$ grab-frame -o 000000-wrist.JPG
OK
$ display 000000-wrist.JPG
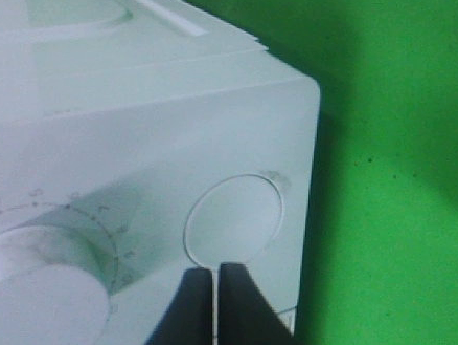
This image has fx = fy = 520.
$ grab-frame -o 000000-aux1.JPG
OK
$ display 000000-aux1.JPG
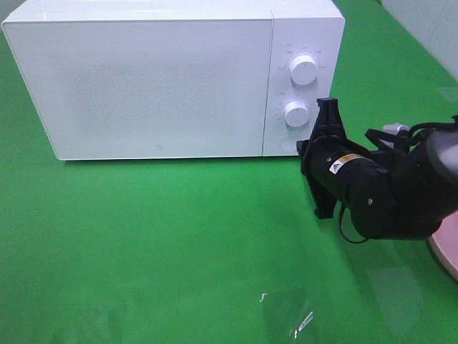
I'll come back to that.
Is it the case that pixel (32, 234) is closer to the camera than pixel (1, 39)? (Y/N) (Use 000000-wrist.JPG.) Y
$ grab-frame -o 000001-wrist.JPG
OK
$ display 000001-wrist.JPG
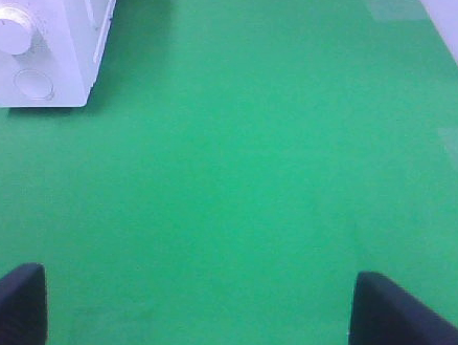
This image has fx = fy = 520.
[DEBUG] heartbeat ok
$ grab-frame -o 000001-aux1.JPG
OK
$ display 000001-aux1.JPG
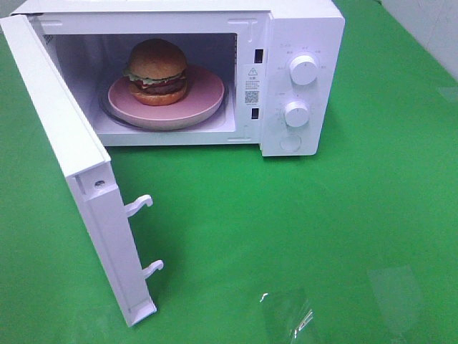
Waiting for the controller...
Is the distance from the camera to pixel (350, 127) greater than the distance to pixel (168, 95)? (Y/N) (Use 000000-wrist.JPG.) Y
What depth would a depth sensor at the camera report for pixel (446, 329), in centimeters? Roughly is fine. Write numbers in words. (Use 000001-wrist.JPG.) ten centimetres
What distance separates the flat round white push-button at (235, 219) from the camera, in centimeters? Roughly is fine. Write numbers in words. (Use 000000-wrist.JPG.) sixteen centimetres
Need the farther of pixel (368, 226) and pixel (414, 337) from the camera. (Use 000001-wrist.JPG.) pixel (368, 226)
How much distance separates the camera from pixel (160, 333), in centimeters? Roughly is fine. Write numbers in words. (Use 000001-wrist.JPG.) thirty-eight centimetres
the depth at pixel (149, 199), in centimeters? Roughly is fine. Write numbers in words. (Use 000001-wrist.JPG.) forty-six centimetres
